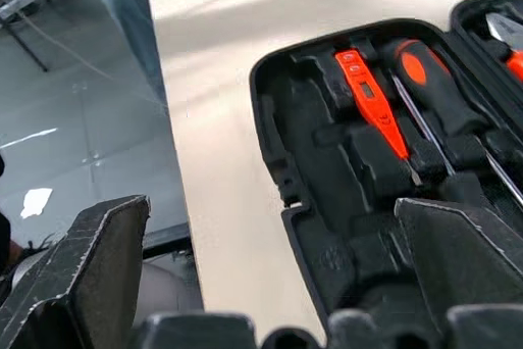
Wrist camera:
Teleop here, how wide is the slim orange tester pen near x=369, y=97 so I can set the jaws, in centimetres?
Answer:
about 1.9 centimetres
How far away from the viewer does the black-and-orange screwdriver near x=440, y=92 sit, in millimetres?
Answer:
about 247 millimetres
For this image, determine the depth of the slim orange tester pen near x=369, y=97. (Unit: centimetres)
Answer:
about 25.8 centimetres
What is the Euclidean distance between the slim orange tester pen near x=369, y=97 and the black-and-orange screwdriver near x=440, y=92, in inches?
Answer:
about 1.7 inches
